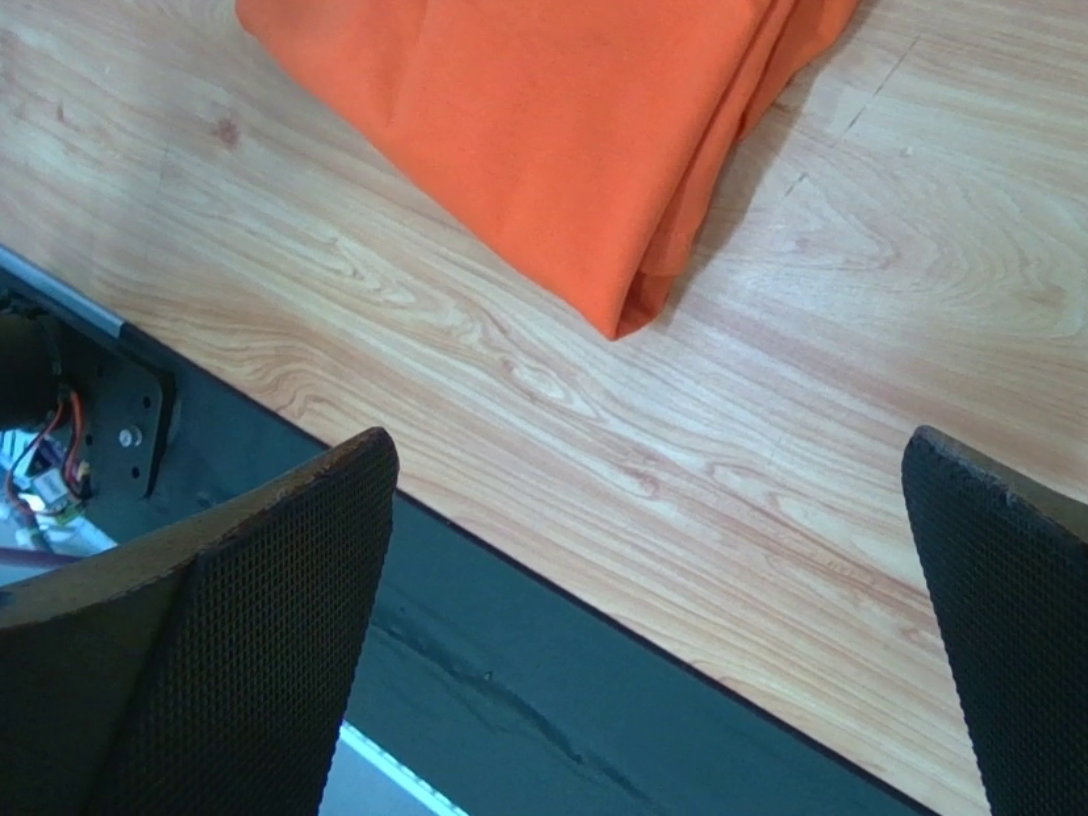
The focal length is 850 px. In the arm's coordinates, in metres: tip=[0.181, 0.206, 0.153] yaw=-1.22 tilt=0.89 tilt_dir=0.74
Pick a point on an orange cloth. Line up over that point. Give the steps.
Orange cloth: pixel (554, 24)
Going straight down, the gripper lands at: (844, 360)
Offset right in the picture ≈ -0.093 m
Offset up in the picture ≈ 0.113 m
Picture right, in the arm's axes = (cos(yaw), sin(yaw)) = (cos(-1.22), sin(-1.22)) = (0.344, -0.939)
Picture up, in the arm's axes = (-sin(yaw), cos(yaw)) = (0.939, 0.344)
Move = offset right × picture right + offset up × picture up = -0.093 × (0.344, -0.939) + 0.113 × (0.939, 0.344) = (0.074, 0.126) m
Goal = tip + move = (0.181, 0.206) + (0.074, 0.126) = (0.255, 0.332) m
Distance to move = √(0.074² + 0.126²) = 0.146 m
Lined up before the move (within 0.02 m)? 0.146 ≥ 0.02, so no
